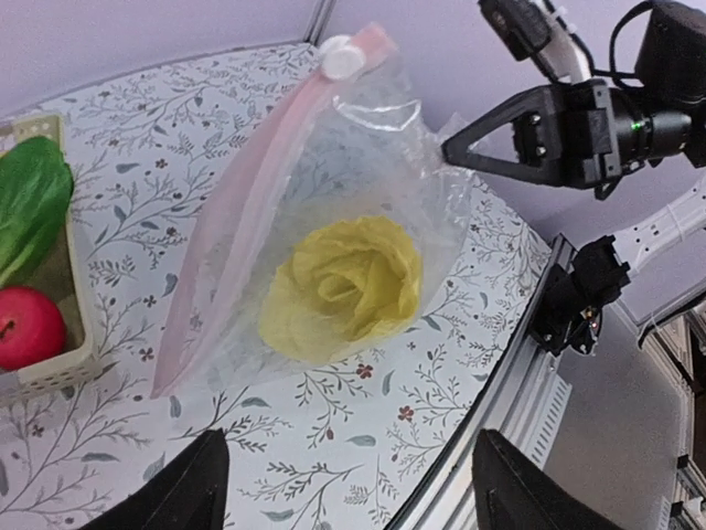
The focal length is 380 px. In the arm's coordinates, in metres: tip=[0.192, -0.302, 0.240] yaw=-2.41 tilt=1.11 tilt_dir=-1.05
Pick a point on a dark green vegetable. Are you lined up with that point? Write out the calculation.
Dark green vegetable: at (35, 173)
Where the gripper would land if lowered vertically: (242, 476)
Error right in the picture ~ -0.215 m
Error up in the picture ~ 0.169 m
Picture right, in the arm's axes = (cos(yaw), sin(yaw)) = (cos(-2.41), sin(-2.41)) = (-0.744, -0.668)
Picture up, in the arm's axes = (-sin(yaw), cos(yaw)) = (0.668, -0.744)
Move = error right * picture right + error up * picture up = -0.215 * (-0.744, -0.668) + 0.169 * (0.668, -0.744) = (0.273, 0.018) m
Goal = tip + move = (0.192, -0.302) + (0.273, 0.018) = (0.465, -0.284) m
Distance to move = sqrt(0.273**2 + 0.018**2) = 0.274 m
Lined up (within 0.02 m)? 0.274 >= 0.02, so no
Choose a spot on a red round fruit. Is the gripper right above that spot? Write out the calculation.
Red round fruit: at (33, 330)
Where the gripper would land if lowered vertically: (242, 476)
Error right in the picture ~ -0.184 m
Error up in the picture ~ 0.067 m
Picture right, in the arm's axes = (cos(yaw), sin(yaw)) = (cos(-2.41), sin(-2.41)) = (-0.744, -0.668)
Picture up, in the arm's axes = (-sin(yaw), cos(yaw)) = (0.668, -0.744)
Move = error right * picture right + error up * picture up = -0.184 * (-0.744, -0.668) + 0.067 * (0.668, -0.744) = (0.182, 0.073) m
Goal = tip + move = (0.192, -0.302) + (0.182, 0.073) = (0.374, -0.229) m
Distance to move = sqrt(0.182**2 + 0.073**2) = 0.196 m
Lined up (within 0.02 m)? 0.196 >= 0.02, so no
